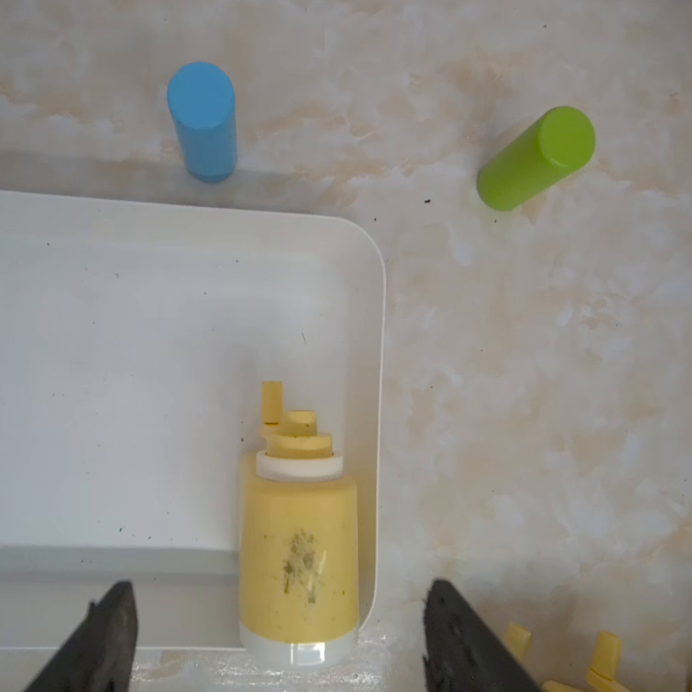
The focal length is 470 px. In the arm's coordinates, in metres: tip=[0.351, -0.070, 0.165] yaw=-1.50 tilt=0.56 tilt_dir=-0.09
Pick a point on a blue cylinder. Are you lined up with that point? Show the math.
Blue cylinder: pixel (201, 120)
Spot straight below the gripper: (265, 514)
Offset right in the picture ≈ -0.025 m
Offset up in the picture ≈ 0.151 m
Picture right, in the arm's axes = (cos(yaw), sin(yaw)) = (cos(-1.50), sin(-1.50)) = (0.071, -0.997)
Picture up, in the arm's axes = (-sin(yaw), cos(yaw)) = (0.997, 0.071)
Move = offset right × picture right + offset up × picture up = -0.025 × (0.071, -0.997) + 0.151 × (0.997, 0.071) = (0.149, 0.036) m
New position = tip + move = (0.351, -0.070) + (0.149, 0.036) = (0.500, -0.034) m
Length of the move = √(0.149² + 0.036²) = 0.153 m
Lined up (within 0.02 m)? 0.153 ≥ 0.02, so no
